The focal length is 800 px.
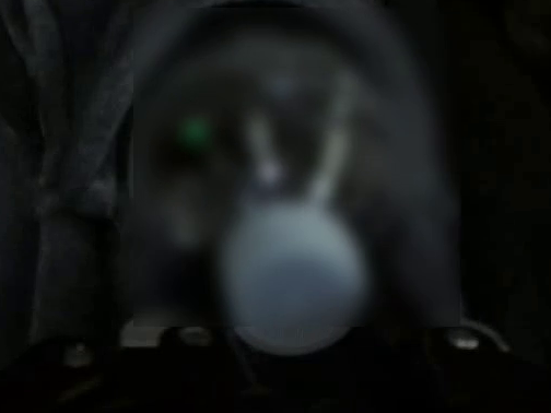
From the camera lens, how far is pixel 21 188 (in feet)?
0.696

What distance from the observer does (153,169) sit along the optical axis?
18.5 centimetres

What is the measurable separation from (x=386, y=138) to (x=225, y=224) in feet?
0.134

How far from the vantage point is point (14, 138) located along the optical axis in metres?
0.227

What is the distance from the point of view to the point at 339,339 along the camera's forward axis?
16.6 cm

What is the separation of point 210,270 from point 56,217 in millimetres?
56

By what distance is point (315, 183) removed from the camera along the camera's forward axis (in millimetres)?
174

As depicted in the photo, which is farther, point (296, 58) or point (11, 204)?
point (11, 204)

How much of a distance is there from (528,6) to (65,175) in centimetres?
17.9

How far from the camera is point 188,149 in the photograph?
0.590ft

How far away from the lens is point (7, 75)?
26.3 centimetres

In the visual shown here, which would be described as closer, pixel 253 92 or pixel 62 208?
pixel 253 92

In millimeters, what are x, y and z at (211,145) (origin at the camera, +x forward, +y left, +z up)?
(178, 14, 13)

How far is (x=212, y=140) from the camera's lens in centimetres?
17.8

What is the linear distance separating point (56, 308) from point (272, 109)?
0.222 ft

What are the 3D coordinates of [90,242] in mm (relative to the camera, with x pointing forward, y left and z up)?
(198, 46, -9)

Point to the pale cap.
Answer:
[296, 275]
